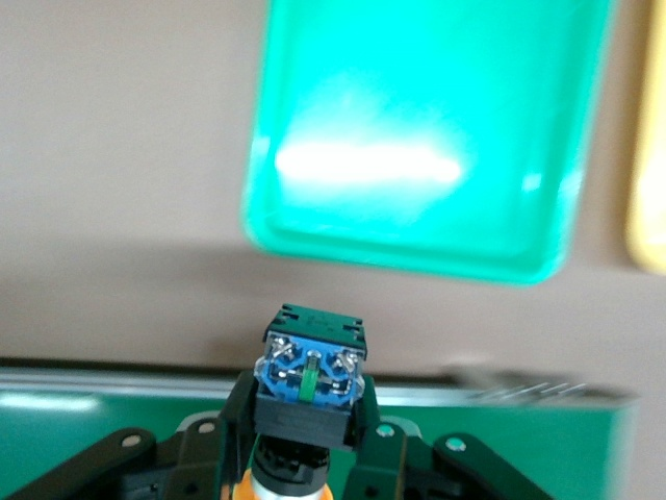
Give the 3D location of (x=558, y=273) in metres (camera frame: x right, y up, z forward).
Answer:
(0.192, -0.019, 0.345)

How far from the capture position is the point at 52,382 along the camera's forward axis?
262mm

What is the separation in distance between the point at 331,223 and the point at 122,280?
0.569ft

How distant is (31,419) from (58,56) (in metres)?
0.258

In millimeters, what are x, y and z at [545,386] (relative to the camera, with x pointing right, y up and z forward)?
(164, -105, 311)

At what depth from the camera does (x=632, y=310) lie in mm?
354

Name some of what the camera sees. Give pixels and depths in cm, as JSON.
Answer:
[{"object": "green tray", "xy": [416, 135], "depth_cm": 32.4}, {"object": "button", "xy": [310, 370], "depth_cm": 13.8}]

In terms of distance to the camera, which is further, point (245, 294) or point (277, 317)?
point (245, 294)

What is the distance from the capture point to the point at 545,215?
1.071ft

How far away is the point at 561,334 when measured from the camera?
351 millimetres

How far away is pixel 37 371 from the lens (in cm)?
28.5

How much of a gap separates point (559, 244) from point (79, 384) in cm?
36.2

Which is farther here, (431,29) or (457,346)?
(457,346)

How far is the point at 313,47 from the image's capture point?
0.311 metres

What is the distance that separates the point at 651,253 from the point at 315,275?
0.899ft

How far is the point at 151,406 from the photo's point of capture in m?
0.260

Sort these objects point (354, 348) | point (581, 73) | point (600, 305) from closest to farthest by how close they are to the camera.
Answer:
1. point (354, 348)
2. point (581, 73)
3. point (600, 305)

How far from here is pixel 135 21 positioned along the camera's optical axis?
30.0cm
